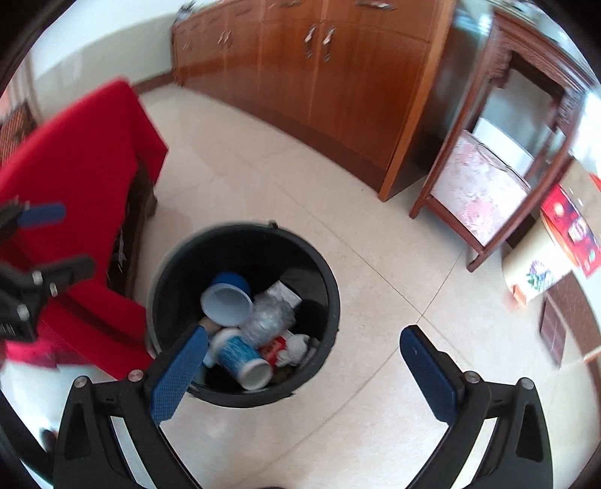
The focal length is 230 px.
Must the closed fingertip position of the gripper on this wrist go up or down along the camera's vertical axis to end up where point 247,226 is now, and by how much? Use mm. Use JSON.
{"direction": "up", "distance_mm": 84}

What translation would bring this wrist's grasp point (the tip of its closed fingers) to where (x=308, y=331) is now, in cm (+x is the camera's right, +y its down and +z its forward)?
(0.7, 7.9, 23.1)

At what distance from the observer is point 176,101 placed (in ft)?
4.287

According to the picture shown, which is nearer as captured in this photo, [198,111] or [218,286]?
[218,286]

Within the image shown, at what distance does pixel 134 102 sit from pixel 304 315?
674mm

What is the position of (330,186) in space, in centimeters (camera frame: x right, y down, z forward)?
(9.7, -25.6, 77.5)

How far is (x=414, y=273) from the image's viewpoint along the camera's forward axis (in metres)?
0.608

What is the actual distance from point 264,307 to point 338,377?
23.9 cm

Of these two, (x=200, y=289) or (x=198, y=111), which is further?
(x=198, y=111)

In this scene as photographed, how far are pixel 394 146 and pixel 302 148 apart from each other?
0.426m

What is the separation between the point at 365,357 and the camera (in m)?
0.469

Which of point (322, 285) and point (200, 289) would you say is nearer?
point (322, 285)

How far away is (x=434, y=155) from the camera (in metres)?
0.817

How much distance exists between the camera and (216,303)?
0.355 metres

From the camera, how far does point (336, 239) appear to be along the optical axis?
64.5 centimetres

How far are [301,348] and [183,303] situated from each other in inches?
7.78

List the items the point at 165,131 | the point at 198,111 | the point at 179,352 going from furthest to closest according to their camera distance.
1. the point at 198,111
2. the point at 165,131
3. the point at 179,352

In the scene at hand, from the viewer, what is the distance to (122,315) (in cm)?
25.0

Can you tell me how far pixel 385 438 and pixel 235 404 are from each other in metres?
0.380

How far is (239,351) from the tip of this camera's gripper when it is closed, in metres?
0.224

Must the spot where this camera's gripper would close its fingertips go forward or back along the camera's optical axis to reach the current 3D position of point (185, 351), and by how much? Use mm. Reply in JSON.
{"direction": "back", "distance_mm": 44}

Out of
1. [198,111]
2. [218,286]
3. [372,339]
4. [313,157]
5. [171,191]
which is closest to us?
[218,286]

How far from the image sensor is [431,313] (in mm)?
541

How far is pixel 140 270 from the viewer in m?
0.525

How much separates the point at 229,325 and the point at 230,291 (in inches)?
2.70

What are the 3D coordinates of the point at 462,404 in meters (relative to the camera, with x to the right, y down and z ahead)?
(0.054, 0.049, 0.053)

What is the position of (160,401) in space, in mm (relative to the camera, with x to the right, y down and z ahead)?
(-51, 51, 59)
